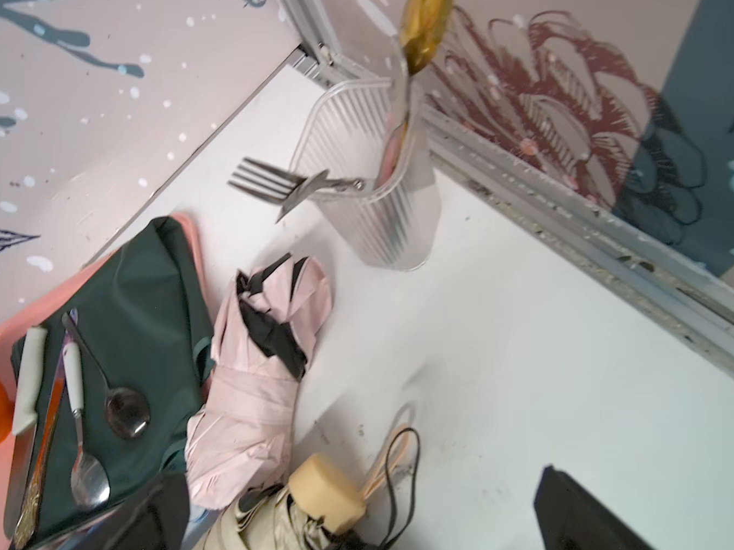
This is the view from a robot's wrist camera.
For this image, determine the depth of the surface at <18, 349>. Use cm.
41.9 cm.
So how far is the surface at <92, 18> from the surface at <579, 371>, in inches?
22.0 in.
